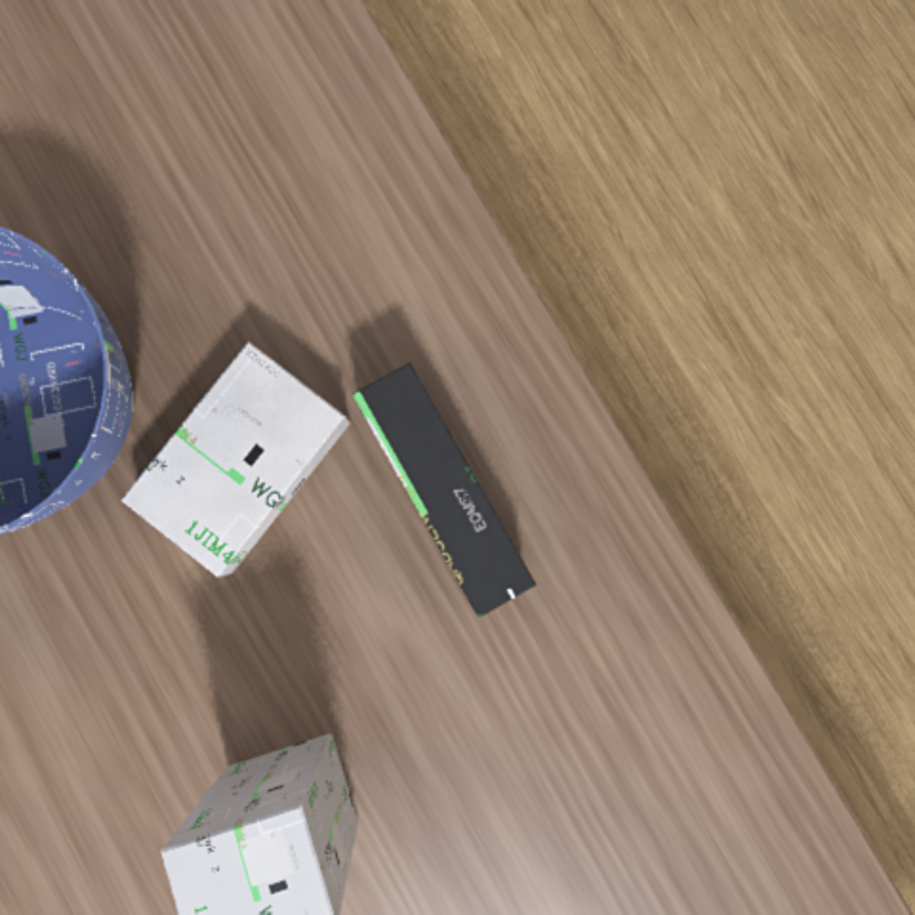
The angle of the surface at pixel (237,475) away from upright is 90 deg.
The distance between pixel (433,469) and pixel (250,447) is 73 millimeters.
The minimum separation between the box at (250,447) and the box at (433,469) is 7 millimeters.
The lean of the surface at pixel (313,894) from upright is 89 deg.
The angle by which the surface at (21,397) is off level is 0 deg.
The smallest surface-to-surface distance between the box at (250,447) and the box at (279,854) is 74 millimeters.
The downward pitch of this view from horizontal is 85 deg.
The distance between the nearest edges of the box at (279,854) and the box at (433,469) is 76 millimeters.
